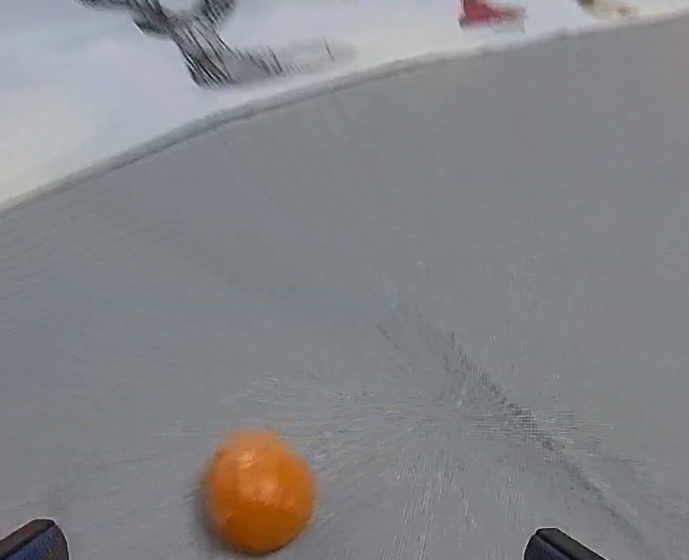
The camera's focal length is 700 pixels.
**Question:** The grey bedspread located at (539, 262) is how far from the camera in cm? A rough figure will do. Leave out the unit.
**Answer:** 31

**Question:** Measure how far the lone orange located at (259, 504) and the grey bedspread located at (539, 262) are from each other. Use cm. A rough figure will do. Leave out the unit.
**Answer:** 17

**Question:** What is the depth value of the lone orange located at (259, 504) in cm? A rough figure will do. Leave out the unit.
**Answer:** 19

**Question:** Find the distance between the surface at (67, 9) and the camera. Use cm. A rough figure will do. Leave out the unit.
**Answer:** 45

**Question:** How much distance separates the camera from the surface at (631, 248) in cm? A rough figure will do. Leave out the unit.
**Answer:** 31

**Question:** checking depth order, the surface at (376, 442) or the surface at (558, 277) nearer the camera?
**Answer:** surface at (376, 442)

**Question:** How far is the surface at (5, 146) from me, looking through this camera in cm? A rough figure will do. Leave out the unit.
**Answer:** 41

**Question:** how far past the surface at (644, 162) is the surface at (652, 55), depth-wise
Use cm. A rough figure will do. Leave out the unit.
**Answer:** 14

